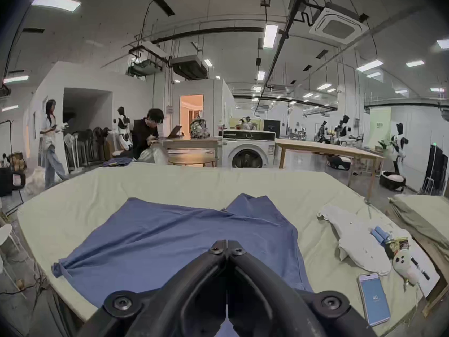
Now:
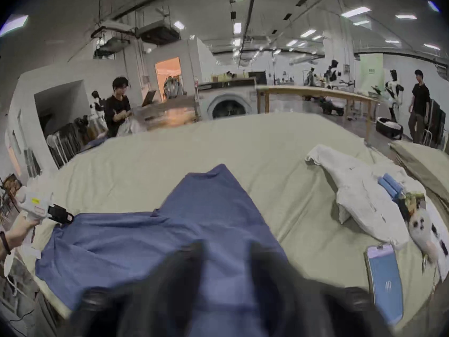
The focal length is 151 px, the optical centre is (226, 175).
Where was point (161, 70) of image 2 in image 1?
[185, 104]
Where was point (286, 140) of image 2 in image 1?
[302, 197]
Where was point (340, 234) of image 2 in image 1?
[340, 267]
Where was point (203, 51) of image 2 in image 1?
[226, 93]
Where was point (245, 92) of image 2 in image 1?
[265, 144]
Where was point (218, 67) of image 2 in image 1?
[235, 110]
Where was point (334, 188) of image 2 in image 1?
[337, 237]
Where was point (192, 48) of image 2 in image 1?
[217, 88]
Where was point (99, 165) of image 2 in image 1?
[130, 186]
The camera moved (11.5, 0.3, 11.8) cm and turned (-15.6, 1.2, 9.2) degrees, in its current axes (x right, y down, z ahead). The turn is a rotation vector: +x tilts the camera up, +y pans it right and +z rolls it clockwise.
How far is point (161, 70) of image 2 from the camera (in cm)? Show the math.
Same point in image 1: (185, 104)
Lens distortion: too large to triangulate
Estimated depth ≈ 513.0 cm
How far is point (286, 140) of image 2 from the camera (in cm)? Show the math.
Same point in image 1: (302, 197)
Lens distortion: too large to triangulate
Estimated depth ≈ 54.6 cm
